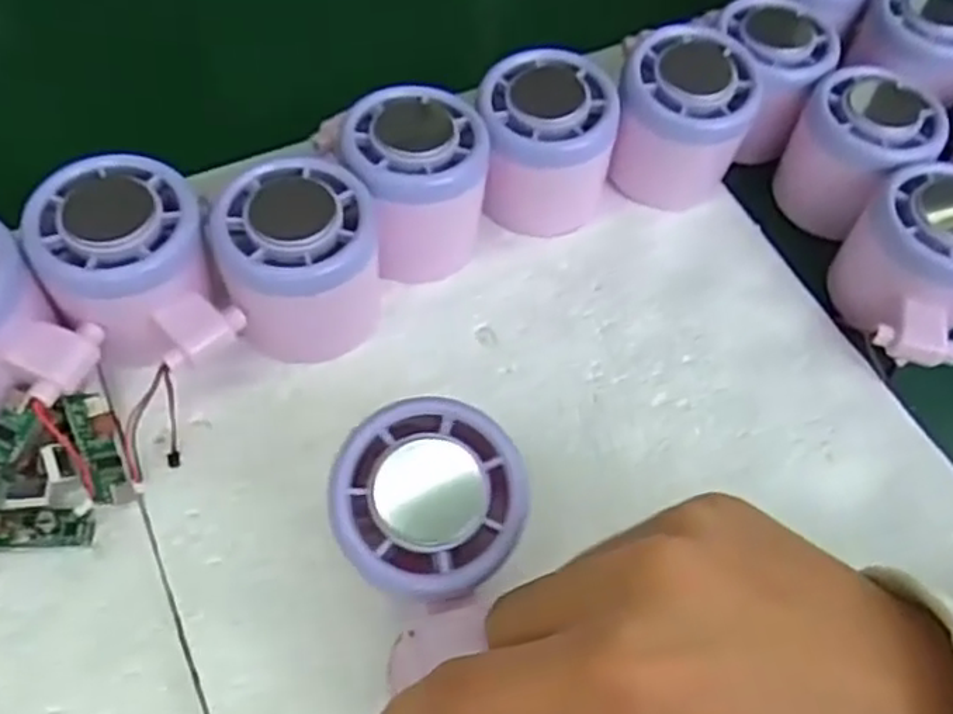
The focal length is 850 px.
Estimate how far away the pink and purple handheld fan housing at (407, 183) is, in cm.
33.1
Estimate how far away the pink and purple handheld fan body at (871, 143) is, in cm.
37.0
